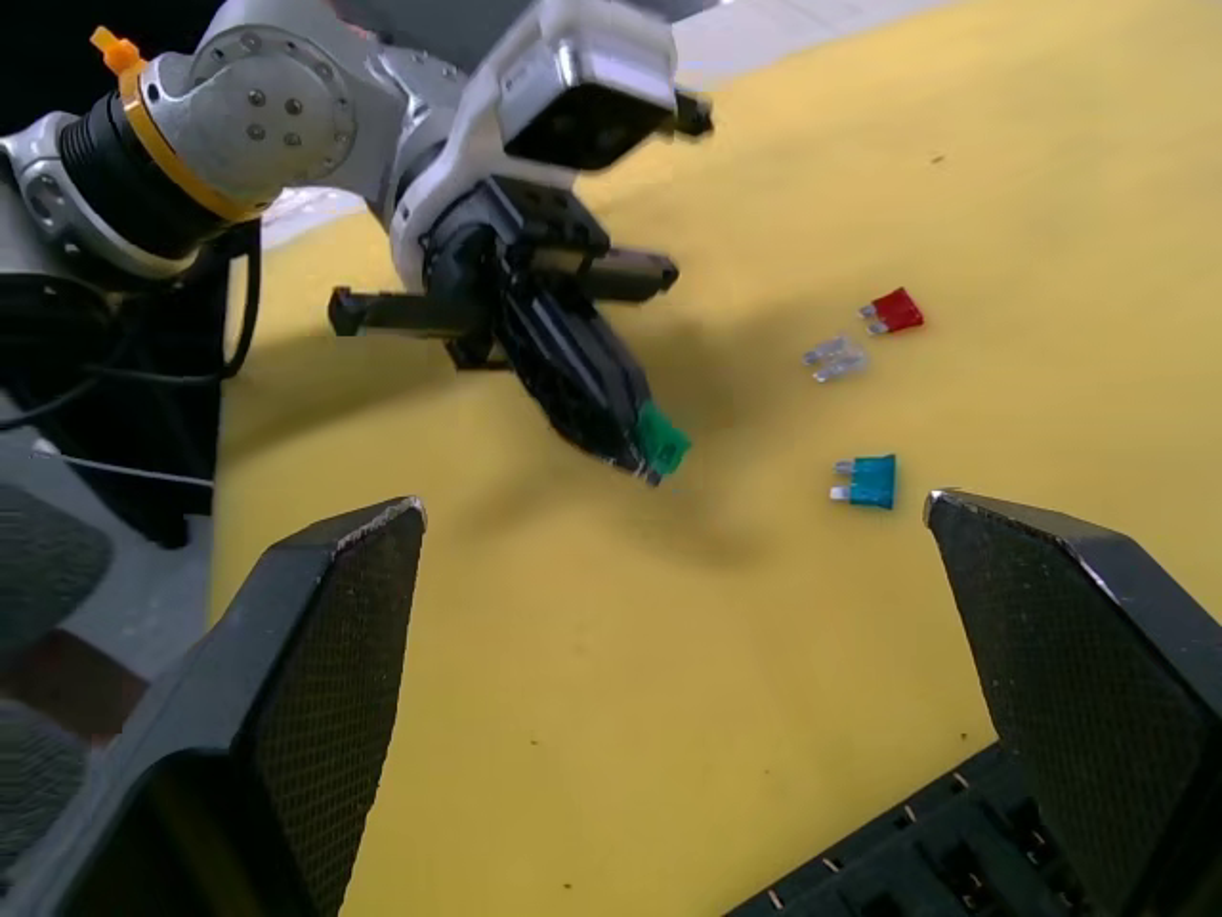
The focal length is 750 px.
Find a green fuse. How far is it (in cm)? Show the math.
Pixel: (663, 444)
Edge pixels: (636, 420), (679, 463)
Apparent span = sqrt((679 - 636)^2 + (463 - 420)^2) = 61 px
Physical span: about 1.8 cm
Distance from the camera = focal length * physical span / apparent span = 750 * 1.8 / 61 = 22.1 cm
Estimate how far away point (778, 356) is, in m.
0.293
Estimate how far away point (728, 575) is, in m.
0.232
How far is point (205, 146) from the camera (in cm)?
25.5
